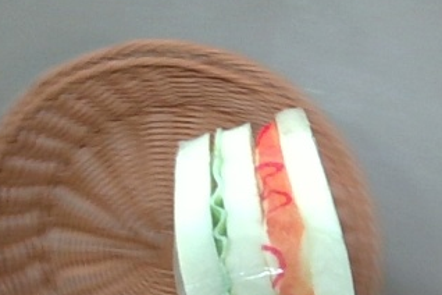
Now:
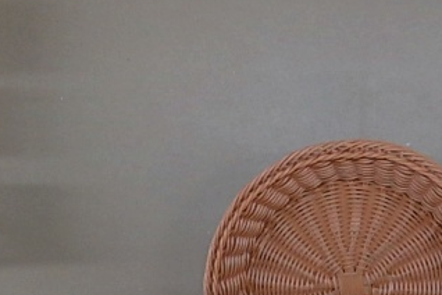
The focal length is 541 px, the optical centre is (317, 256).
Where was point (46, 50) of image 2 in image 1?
out of view
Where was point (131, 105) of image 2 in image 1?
out of view
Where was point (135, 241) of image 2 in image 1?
out of view
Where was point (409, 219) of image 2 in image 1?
hidden
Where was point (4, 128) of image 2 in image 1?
out of view
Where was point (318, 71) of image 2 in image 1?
out of view
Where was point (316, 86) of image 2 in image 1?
out of view
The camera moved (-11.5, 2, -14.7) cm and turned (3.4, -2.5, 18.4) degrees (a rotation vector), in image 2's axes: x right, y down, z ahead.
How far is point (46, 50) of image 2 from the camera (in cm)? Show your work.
Match in image 1: out of view, so can't triangulate
Depth ≈ 56.2 cm
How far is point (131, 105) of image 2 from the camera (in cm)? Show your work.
Match in image 1: out of view, so can't triangulate
Depth ≈ 56.5 cm
